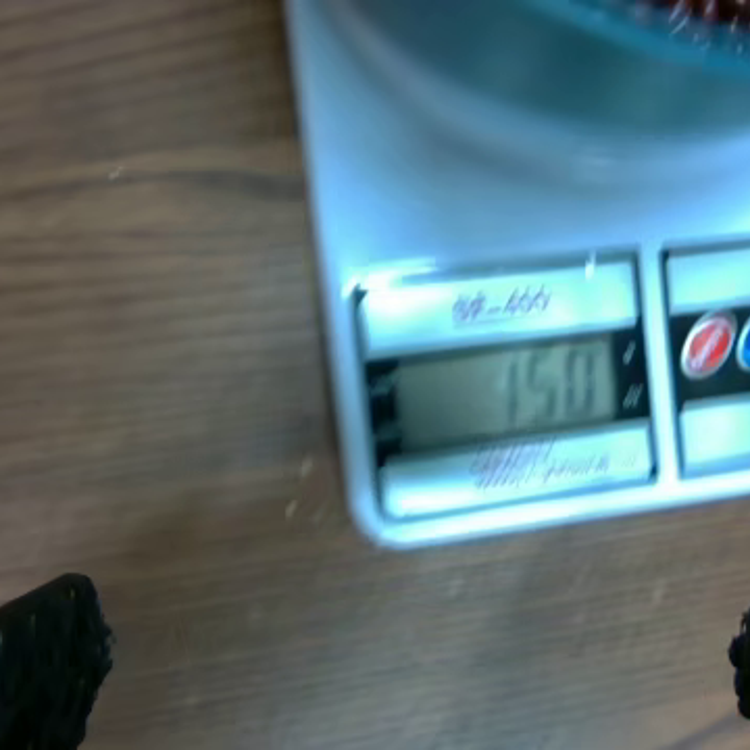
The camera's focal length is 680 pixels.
### Figure out the three-component gripper-frame offset to the scale near <605, 209>.
right: 4.1 centimetres, up: 3.7 centimetres, forward: 9.3 centimetres

